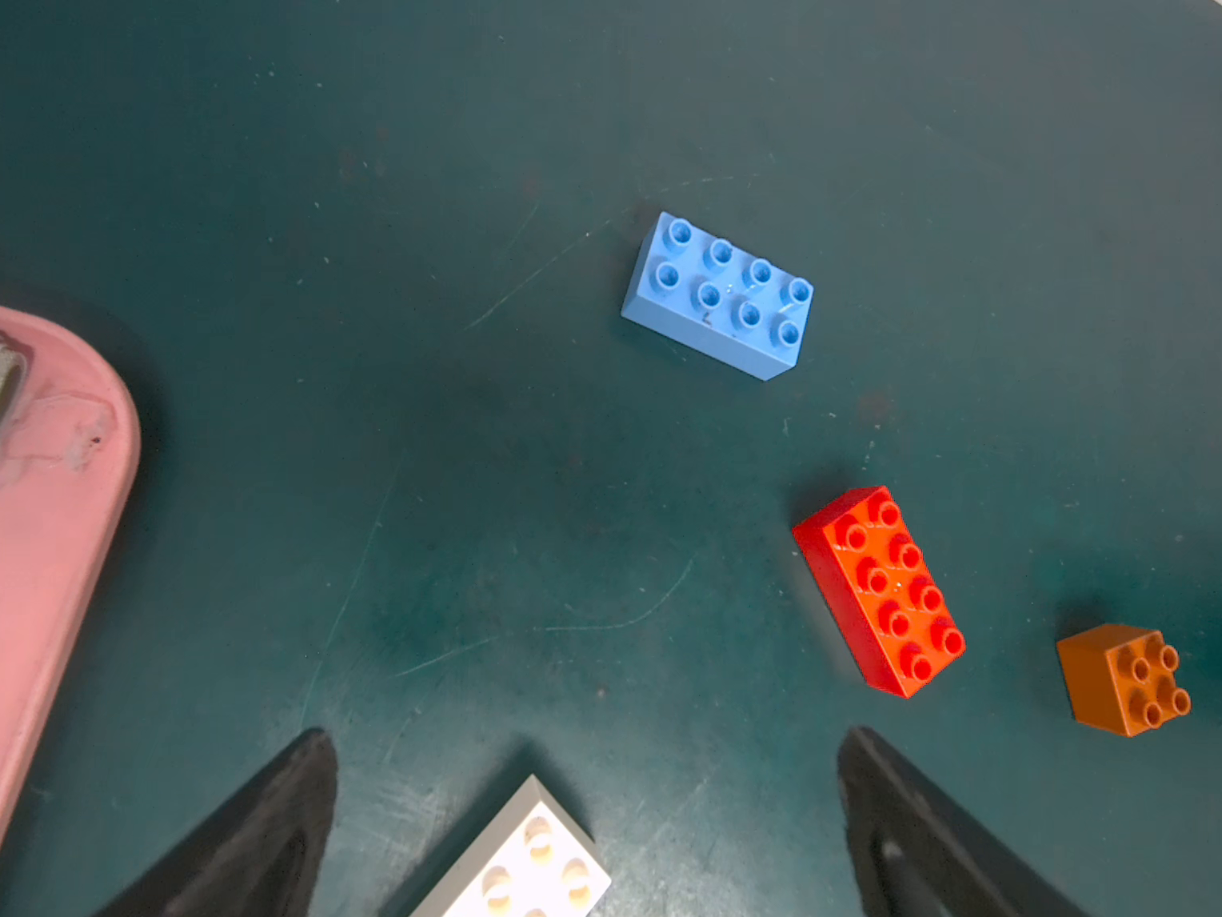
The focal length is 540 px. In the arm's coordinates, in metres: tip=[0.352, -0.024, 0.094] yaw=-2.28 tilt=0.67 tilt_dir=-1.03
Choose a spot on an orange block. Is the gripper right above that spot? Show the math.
Orange block: pixel (1118, 662)
Spot straight below the gripper: (527, 678)
Error right in the picture ≈ 0.228 m
Error up in the picture ≈ -0.003 m
Picture right, in the arm's axes = (cos(yaw), sin(yaw)) = (cos(-2.28), sin(-2.28)) = (-0.651, -0.759)
Picture up, in the arm's axes = (-sin(yaw), cos(yaw)) = (0.759, -0.651)
Move = error right × picture right + error up × picture up = 0.228 × (-0.651, -0.759) + (-0.003) × (0.759, -0.651) = (-0.151, -0.171) m
Target = tip + move = (0.352, -0.024) + (-0.151, -0.171) = (0.201, -0.195) m
Distance to move = √((-0.151)² + (-0.171)²) = 0.228 m
Lined up (within 0.02 m)? 0.228 ≥ 0.02, so no
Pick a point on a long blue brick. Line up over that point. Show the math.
Long blue brick: pixel (708, 294)
Spot straight below the gripper: (527, 678)
Error right in the picture ≈ 0.059 m
Error up in the picture ≈ 0.120 m
Picture right, in the arm's axes = (cos(yaw), sin(yaw)) = (cos(-2.28), sin(-2.28)) = (-0.651, -0.759)
Picture up, in the arm's axes = (-sin(yaw), cos(yaw)) = (0.759, -0.651)
Move = error right × picture right + error up × picture up = 0.059 × (-0.651, -0.759) + 0.120 × (0.759, -0.651) = (0.053, -0.123) m
Target = tip + move = (0.352, -0.024) + (0.053, -0.123) = (0.405, -0.147) m
Distance to move = √(0.053² + (-0.123)²) = 0.134 m
Already lined up (within 0.02 m)? 0.134 ≥ 0.02, so no
